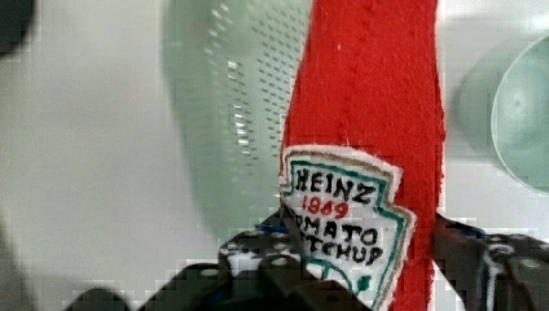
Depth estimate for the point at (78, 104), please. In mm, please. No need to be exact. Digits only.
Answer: 313
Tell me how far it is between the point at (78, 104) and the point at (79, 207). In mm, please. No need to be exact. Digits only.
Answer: 81
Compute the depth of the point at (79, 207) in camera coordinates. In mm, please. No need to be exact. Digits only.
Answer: 309
